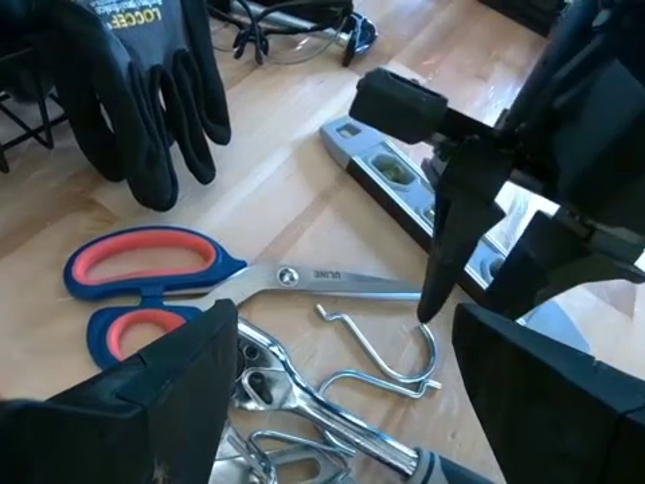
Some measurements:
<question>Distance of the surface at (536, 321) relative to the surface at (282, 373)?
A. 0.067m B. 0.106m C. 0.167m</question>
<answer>C.</answer>
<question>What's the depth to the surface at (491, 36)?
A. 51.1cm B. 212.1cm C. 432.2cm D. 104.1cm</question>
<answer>A.</answer>
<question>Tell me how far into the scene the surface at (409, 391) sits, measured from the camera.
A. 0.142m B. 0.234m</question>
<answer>B.</answer>
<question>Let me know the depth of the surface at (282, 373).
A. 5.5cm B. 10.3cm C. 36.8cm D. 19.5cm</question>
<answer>D.</answer>
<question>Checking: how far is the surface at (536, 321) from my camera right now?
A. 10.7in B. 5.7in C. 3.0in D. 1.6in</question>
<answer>A.</answer>
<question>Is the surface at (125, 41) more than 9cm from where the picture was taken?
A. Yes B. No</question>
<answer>A.</answer>
